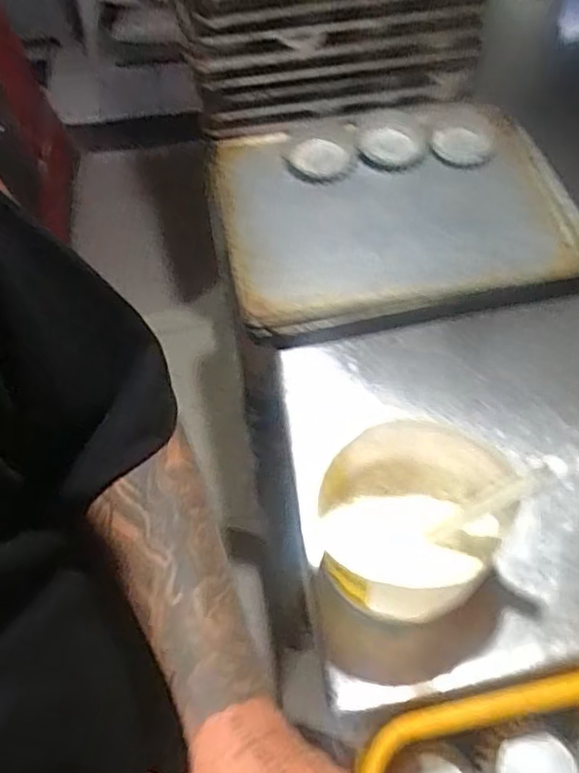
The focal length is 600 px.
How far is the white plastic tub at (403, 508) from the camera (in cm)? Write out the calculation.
Edges: (417, 419), (417, 624)
Actual size ≈ 19.1 cm
Size in pixels = 624 - 419 = 205 px
Depth = focal length * actual size / size in pixels = 600 * 19.1 / 205 = 55.9 cm
